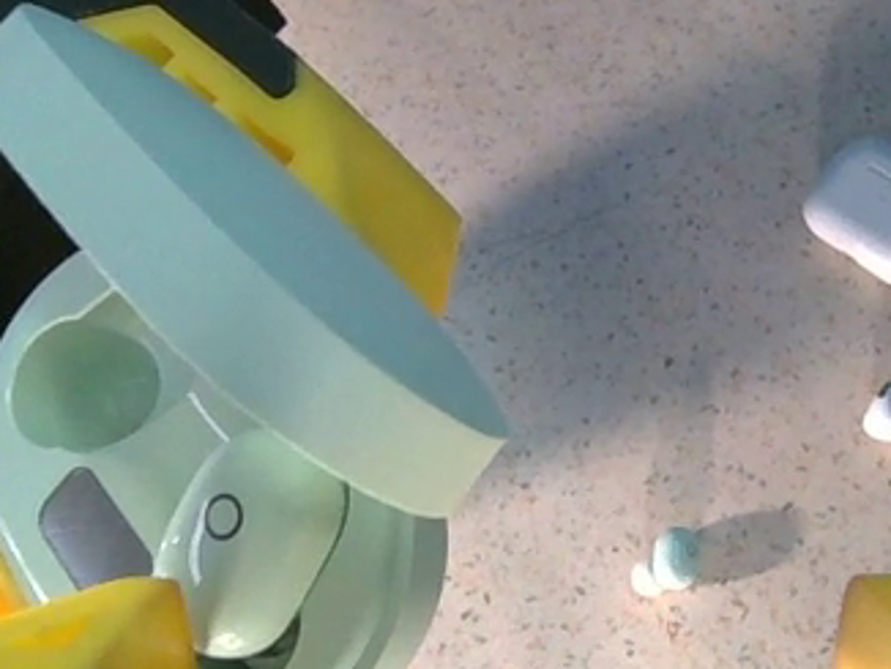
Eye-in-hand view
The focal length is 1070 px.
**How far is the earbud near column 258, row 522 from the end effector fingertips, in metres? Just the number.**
0.024

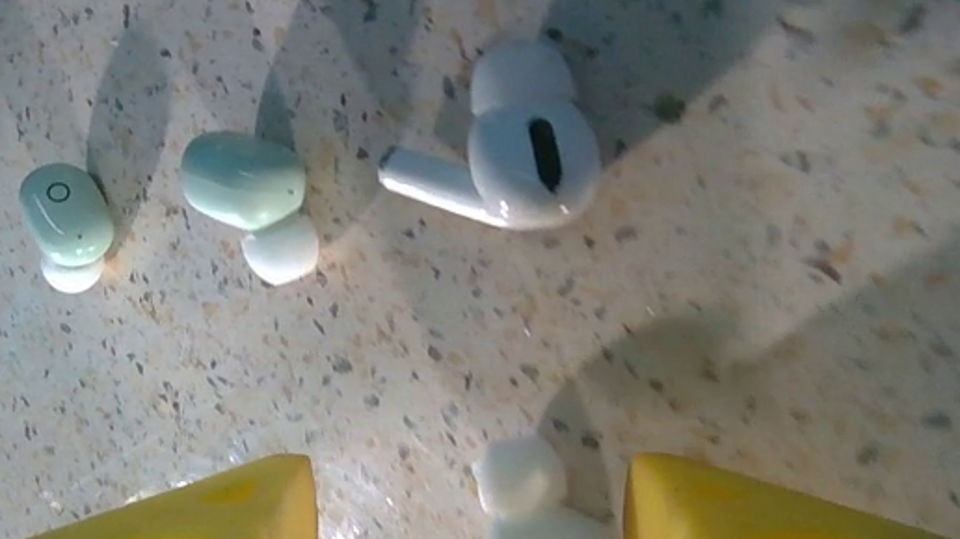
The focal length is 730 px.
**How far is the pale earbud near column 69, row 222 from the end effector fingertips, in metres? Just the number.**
0.099

